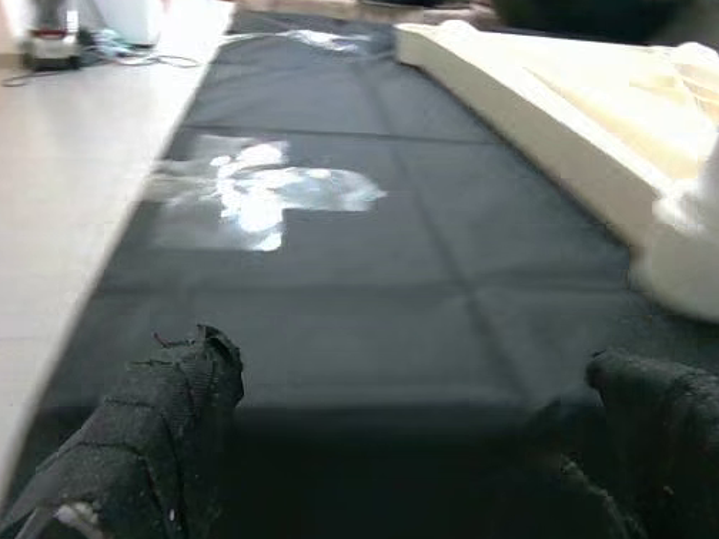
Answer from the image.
[request] Any idea how far point column 401, row 378 is from point column 201, row 377 (millimeters)?
[reply] They're about 116 mm apart.
[request] Find out if point column 201, row 377 is farther than 100 mm from the camera
[reply] No
[request] What depth would a depth sensor at the camera report for point column 313, row 287 (millimeters)?
[reply] Roughly 237 mm from the viewpoint.
[request] Can you tell how far point column 442, row 345 is from the camera (millimeters)?
[reply] Depth: 211 mm.
[request] Find which of point column 692, row 217 and point column 364, row 482 lies farther from the camera.
[reply] Point column 692, row 217.
[request] please estimate depth for point column 378, row 424
Answer in millimeters.
[reply] 181 mm or so.
